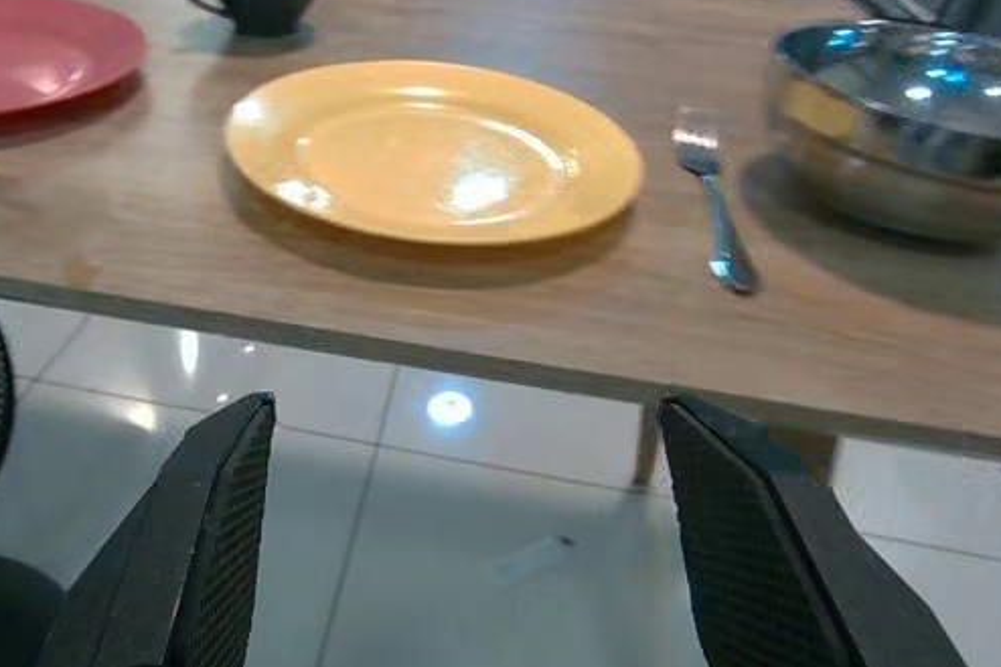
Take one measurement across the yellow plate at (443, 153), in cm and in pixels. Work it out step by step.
Actual size ~ 20.2 cm
Endpoints: (225, 138), (641, 167)
Size in pixels = sqrt((641 - 225)**2 + (167 - 138)**2) = 417 px
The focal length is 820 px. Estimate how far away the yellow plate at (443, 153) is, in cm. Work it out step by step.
Distance = focal length * actual size / size in pixels = 820 * 20.2 / 417 = 39.7 cm
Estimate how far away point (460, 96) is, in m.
0.476
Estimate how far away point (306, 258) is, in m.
0.348
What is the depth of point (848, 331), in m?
0.326
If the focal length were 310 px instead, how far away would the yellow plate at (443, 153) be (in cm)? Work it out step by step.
Distance = focal length * actual size / size in pixels = 310 * 20.2 / 417 = 15.0 cm
